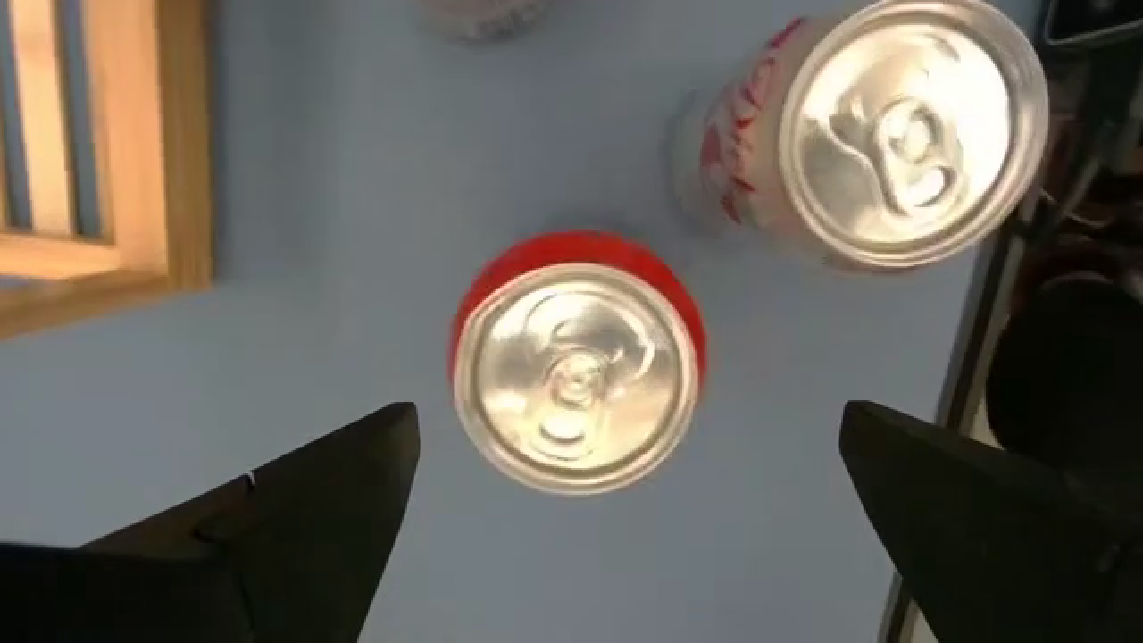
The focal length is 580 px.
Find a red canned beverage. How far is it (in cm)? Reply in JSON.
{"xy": [577, 354], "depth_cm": 13.8}
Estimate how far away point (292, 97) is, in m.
0.234
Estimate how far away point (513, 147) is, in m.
0.244
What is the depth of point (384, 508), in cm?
9.2
